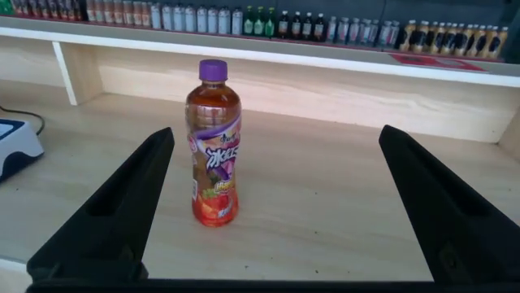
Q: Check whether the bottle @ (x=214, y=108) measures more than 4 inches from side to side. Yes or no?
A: no
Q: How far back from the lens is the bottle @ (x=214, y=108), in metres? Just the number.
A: 0.272
